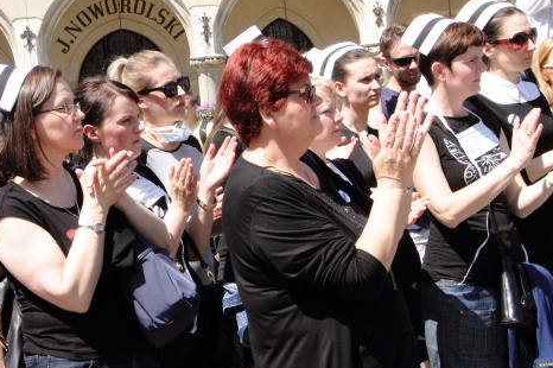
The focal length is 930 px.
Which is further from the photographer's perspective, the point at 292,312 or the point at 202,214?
the point at 202,214

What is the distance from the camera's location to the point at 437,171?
362 cm

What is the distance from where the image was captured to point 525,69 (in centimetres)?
462

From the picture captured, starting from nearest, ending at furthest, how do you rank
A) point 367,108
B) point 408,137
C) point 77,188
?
point 408,137 < point 77,188 < point 367,108

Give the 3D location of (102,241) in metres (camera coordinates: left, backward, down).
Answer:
(0.56, -2.97, 0.19)

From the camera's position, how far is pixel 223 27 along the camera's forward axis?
19748mm

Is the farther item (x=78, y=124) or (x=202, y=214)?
(x=202, y=214)

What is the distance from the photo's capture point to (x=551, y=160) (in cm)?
402

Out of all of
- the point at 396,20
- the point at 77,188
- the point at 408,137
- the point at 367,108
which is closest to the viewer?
the point at 408,137

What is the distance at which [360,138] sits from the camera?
475 cm

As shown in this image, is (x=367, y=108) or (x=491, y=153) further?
(x=367, y=108)

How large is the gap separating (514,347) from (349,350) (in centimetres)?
116

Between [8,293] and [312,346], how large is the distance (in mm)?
1445

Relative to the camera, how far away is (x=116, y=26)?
2177cm

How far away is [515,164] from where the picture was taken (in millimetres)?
3412

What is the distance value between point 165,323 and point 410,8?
19.1 metres

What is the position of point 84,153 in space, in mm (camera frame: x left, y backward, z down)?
(792, -3802, -125)

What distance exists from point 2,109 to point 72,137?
26cm

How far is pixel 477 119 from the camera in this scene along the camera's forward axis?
389 centimetres

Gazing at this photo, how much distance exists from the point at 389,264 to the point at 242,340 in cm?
103

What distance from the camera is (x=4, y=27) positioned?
1915cm

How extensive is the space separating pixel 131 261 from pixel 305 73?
34.3 inches

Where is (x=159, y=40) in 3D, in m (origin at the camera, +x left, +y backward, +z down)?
(2.78, -21.91, -3.40)
